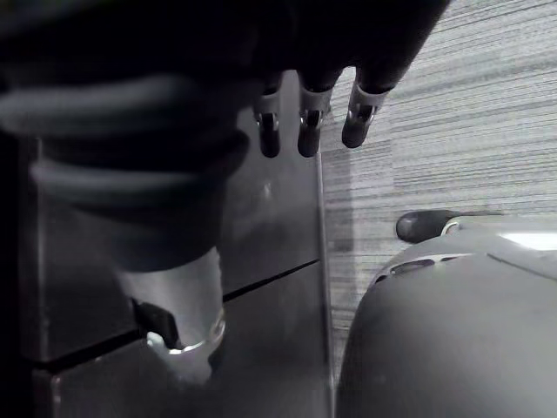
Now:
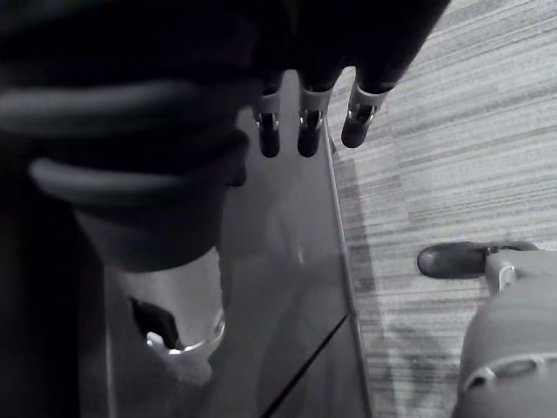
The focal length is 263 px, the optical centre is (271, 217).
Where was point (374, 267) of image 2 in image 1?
[355, 230]
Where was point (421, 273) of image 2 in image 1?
[398, 237]
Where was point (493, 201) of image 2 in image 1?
[476, 172]
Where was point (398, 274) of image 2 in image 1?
[376, 237]
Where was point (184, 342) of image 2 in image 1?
on the gripper
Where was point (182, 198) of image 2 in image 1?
on the gripper
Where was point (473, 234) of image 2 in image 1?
[452, 203]
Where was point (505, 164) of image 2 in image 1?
[494, 135]
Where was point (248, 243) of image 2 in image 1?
hidden
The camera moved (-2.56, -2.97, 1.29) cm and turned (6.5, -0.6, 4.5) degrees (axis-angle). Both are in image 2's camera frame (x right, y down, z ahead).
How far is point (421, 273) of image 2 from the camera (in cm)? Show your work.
In image 1: (398, 237)
Lens distortion: small
With the camera's turn undone = (398, 237) rotated by (-6.5, 0.6, -4.5) degrees = (405, 257)
Disparity in x = 405 - 421 = -16 px
Pixels from centre = 405 - 271 = 134 px
Depth = (focal length · move right - pixels from centre · move ahead) / disparity = (263 · (-2.56) - 134 · 1.29) / (-16) = (-673.28 - 172.86) / (-16) = -846.14 / (-16) = 52.9 cm
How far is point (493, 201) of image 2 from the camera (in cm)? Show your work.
In image 1: (476, 172)
Lens distortion: small
With the camera's turn undone = (476, 172) rotated by (-6.5, 0.6, -4.5) degrees = (474, 186)
Disparity in x = 474 - 493 = -19 px
Pixels from centre = 474 - 271 = 203 px
Depth = (focal length · move right - pixels from centre · move ahead) / disparity = (263 · (-2.56) - 203 · 1.29) / (-19) = (-673.28 - 261.87) / (-19) = -935.15 / (-19) = 49.2 cm
